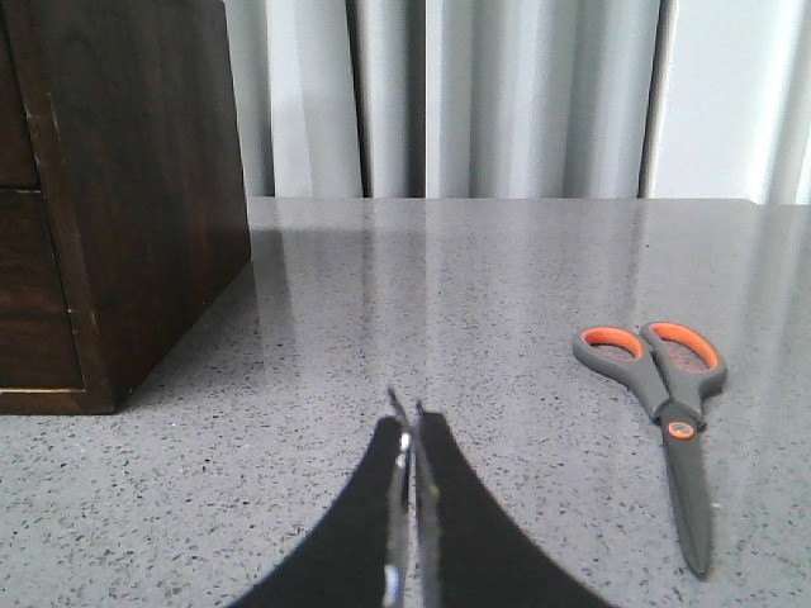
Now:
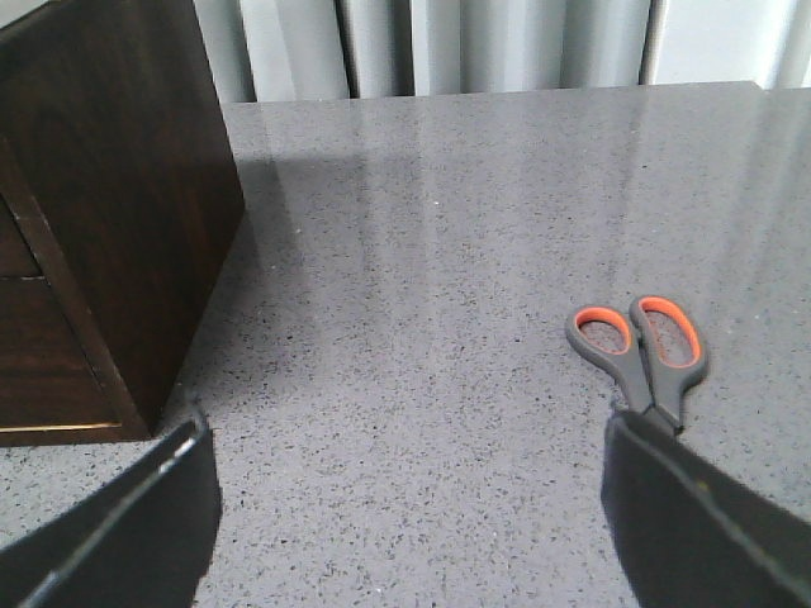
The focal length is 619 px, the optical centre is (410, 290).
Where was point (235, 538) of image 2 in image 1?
[189, 498]
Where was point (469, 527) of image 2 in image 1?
hidden
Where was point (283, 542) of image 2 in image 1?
[245, 503]
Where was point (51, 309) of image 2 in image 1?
[39, 228]
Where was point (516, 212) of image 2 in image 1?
[520, 270]
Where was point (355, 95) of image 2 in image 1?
[368, 196]
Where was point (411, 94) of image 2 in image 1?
[421, 197]
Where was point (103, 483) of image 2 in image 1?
[50, 447]
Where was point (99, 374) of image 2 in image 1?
[73, 317]
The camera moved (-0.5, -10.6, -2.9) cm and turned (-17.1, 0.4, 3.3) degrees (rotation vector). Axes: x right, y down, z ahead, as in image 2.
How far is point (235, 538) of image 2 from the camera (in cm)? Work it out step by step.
In image 1: (189, 498)
Lens distortion: small
Corrected for the turn = (189, 498) rotated by (17.1, -0.4, -3.3) degrees = (203, 318)
Shift in y = 318 - 538 = -220 px
Pixels from centre = 318 - 290 = 28 px
Depth = (focal length * move down - pixels from centre * move ahead) / shift = (619 * (-10.6) - 28 * (-2.9)) / (-220) = (-6561.4 - (-81.2)) / (-220) = -6480.2 / (-220) = 29.5 cm
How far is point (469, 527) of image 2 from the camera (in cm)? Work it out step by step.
In image 1: hidden, so can't triangulate
Depth ~ 29.2 cm
